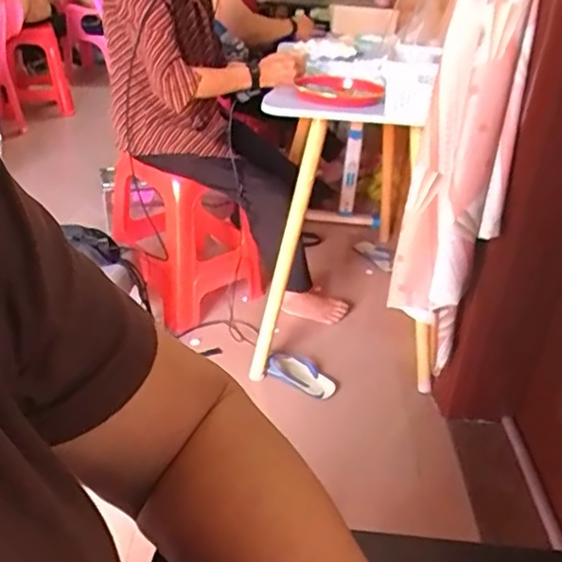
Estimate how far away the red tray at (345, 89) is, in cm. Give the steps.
Opposite edges: (294, 86), (384, 96)
Actual span ≈ 20.4 cm
Span in pixels = √((384 - 294)² + (96 - 86)²) = 91 px
Focal length ≈ 590 px
Distance from the camera = focal length × actual span / span in pixels = 590 × 20.4 / 91 = 132.3 cm
